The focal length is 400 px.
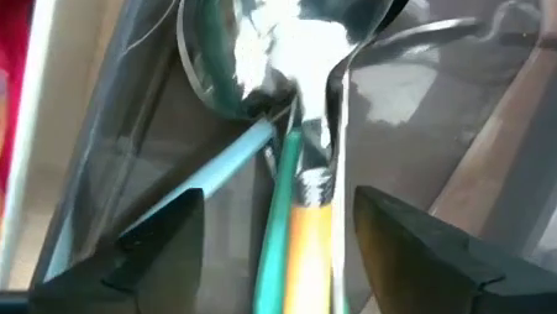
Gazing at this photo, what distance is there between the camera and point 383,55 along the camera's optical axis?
145 mm

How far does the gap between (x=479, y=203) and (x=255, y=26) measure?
0.13 meters

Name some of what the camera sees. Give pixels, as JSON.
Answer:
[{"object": "clear bin", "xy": [487, 118]}]

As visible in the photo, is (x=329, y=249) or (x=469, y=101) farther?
(x=469, y=101)

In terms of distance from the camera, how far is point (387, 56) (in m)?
0.14

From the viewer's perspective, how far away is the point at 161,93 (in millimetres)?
136

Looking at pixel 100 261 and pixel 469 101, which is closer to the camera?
pixel 100 261

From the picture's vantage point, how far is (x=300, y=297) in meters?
0.11

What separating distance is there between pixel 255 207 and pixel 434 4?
0.10 meters

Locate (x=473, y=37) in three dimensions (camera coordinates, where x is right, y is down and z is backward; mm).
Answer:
(70, -43, -148)

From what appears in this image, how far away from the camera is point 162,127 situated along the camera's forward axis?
14.0 centimetres

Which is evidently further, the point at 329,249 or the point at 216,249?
the point at 216,249

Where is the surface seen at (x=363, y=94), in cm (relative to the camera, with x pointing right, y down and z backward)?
(3.1, -2.3, -14.9)

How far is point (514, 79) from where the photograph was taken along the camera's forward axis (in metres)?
0.16

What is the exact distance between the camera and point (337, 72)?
4.32 inches

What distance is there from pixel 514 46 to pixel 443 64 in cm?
2.8

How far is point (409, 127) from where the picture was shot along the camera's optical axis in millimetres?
157

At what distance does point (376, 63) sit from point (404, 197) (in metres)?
0.06
